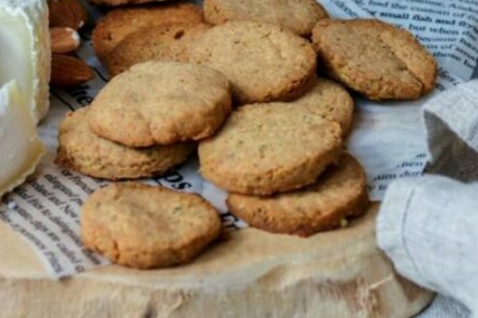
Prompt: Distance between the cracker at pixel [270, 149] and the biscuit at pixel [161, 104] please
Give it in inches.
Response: 1.7 inches.

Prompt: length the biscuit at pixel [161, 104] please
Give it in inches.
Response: 1.9 inches.

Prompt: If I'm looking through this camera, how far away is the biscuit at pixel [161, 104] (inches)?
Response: 25.5 inches.

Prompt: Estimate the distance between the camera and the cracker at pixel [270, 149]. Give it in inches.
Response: 25.0 inches.

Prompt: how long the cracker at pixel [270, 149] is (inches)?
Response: 1.9 inches.

